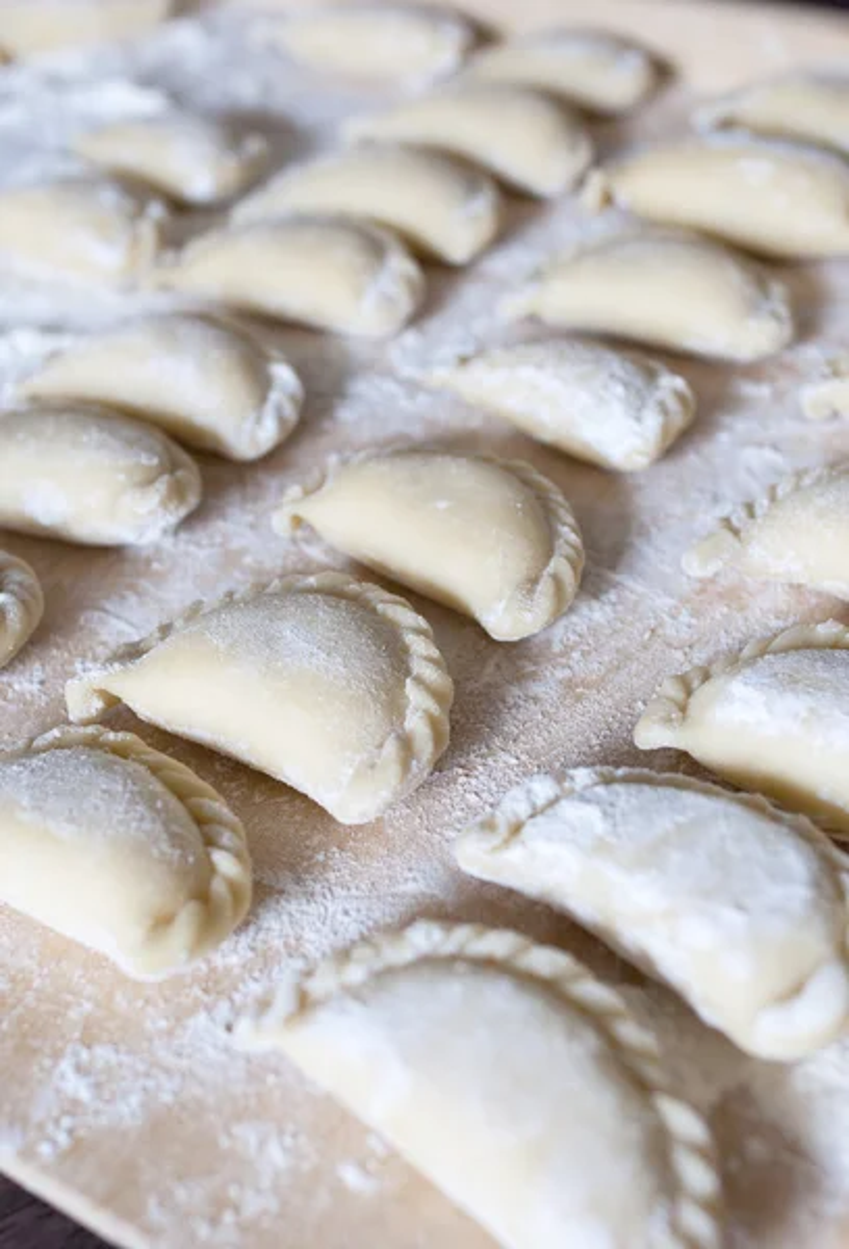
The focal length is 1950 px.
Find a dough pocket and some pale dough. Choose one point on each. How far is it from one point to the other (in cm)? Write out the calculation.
Dough pocket: pixel (452, 531), depth ≈ 44.5 cm
Pale dough: pixel (296, 690), depth ≈ 40.5 cm
Difference across the image ≈ 4.8 cm
Depth difference = 44.5 − 40.5 = 4.0 cm
Straight-line distance = √(difference across the image² + depth difference²) = √(4.8² + 4.0²) = 6.2 cm
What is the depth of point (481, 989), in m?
0.35
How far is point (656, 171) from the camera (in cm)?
57.2
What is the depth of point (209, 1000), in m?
0.38
